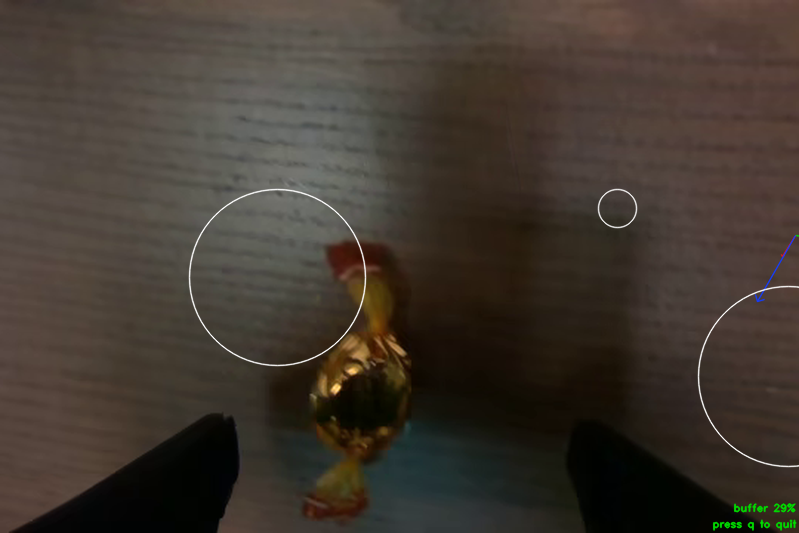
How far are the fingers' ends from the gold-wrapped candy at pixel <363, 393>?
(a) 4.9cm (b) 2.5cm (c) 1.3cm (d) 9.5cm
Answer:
(c)
